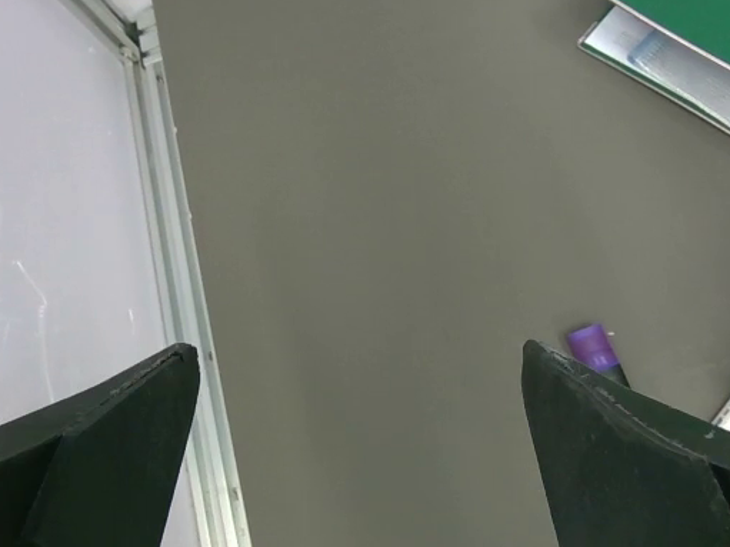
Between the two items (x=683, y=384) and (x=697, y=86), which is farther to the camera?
(x=697, y=86)

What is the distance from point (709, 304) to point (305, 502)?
0.343 meters

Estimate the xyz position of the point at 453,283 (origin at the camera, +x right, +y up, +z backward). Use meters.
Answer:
(0.072, -0.008, -0.458)

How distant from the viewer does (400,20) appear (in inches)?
20.78

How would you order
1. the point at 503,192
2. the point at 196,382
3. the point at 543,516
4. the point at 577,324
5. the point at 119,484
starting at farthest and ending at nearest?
the point at 503,192 → the point at 577,324 → the point at 543,516 → the point at 196,382 → the point at 119,484

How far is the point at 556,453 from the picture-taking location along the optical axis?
12.3 cm

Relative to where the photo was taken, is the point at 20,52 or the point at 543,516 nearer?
the point at 543,516

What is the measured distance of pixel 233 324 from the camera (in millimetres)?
487

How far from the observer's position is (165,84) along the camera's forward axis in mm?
566

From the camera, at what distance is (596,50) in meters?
0.479

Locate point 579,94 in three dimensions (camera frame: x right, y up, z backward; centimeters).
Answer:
(18.1, 15.1, -47.6)

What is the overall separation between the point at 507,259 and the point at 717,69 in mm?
226

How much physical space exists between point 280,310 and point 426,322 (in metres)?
0.126

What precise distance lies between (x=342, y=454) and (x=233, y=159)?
28.7cm

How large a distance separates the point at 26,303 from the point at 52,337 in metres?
0.031

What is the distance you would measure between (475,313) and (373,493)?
16.2 centimetres

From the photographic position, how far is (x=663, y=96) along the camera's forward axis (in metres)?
0.461

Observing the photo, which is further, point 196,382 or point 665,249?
point 665,249

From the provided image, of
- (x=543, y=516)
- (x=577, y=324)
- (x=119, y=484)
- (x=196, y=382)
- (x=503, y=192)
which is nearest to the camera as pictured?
(x=119, y=484)

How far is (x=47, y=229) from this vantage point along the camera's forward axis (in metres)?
0.423

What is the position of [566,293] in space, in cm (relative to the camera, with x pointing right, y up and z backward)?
(15.7, -1.6, -43.8)

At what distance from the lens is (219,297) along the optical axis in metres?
0.496

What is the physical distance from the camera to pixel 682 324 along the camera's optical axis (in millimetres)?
417
